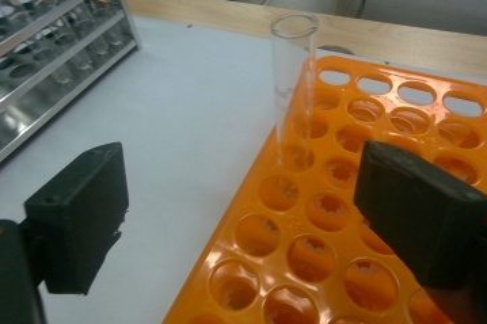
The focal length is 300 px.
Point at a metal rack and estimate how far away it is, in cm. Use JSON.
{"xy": [16, 65], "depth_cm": 22.2}
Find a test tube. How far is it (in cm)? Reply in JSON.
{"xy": [293, 26], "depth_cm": 9.4}
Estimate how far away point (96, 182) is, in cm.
7.8
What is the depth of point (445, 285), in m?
0.068
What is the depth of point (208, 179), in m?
0.202
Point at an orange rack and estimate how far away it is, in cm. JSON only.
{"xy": [296, 266], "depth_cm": 11.8}
